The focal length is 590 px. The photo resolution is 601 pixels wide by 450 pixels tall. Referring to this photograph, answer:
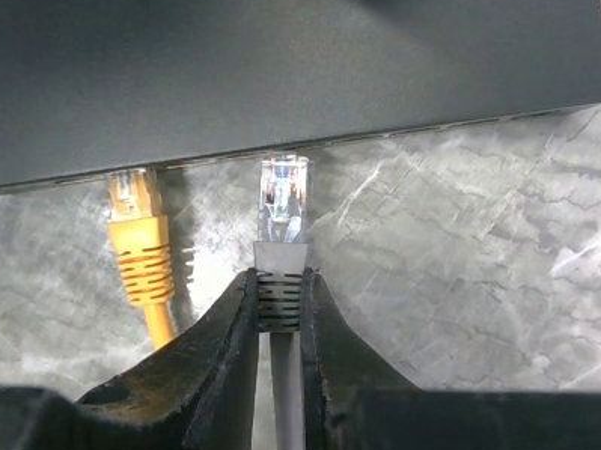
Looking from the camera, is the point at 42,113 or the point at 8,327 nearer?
the point at 42,113

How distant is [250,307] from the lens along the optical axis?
0.119 meters

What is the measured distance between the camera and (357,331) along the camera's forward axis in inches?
6.43

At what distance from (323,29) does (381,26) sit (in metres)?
0.013

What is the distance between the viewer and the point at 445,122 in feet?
0.447

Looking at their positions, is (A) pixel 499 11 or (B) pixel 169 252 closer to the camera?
(A) pixel 499 11

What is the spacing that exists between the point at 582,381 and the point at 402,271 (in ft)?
0.187

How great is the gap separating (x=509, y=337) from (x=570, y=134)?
0.186ft

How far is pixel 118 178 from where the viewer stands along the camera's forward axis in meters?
0.153

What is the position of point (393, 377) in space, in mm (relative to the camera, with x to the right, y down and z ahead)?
(13, 22, 84)

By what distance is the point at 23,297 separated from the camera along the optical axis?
16.9 cm

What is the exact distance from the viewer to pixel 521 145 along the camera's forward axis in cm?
15.7

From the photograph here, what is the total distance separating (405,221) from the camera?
16.1cm

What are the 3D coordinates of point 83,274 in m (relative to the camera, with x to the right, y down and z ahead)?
(-0.061, 0.014, 0.168)

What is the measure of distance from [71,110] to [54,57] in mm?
13

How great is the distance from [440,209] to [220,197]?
60mm

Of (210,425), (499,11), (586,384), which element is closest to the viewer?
(210,425)

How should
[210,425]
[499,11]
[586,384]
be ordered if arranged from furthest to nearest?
[586,384] → [499,11] → [210,425]

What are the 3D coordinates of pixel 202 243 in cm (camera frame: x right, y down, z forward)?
(-2.7, 0.5, 16.5)

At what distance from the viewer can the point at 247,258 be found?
6.46 inches

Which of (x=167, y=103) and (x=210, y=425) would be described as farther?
(x=167, y=103)

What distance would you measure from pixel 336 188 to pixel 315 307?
53mm

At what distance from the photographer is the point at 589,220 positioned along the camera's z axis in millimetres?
157
